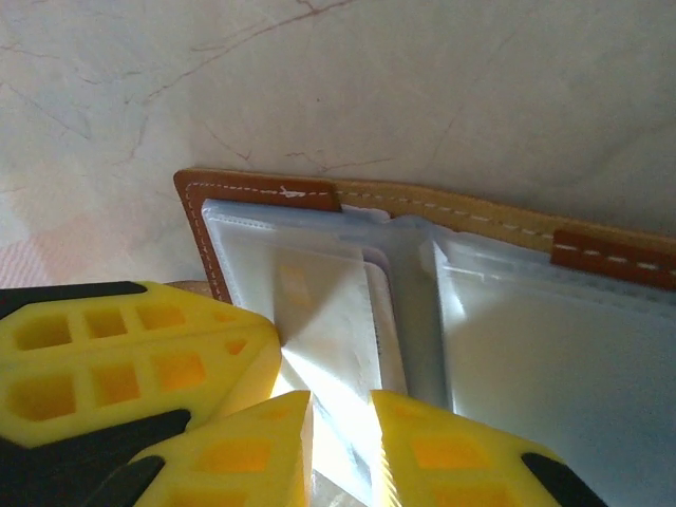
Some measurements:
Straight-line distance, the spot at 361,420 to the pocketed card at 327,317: 31 mm.
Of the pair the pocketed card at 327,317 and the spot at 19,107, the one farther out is the spot at 19,107.
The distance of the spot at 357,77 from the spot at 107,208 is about 138 mm.
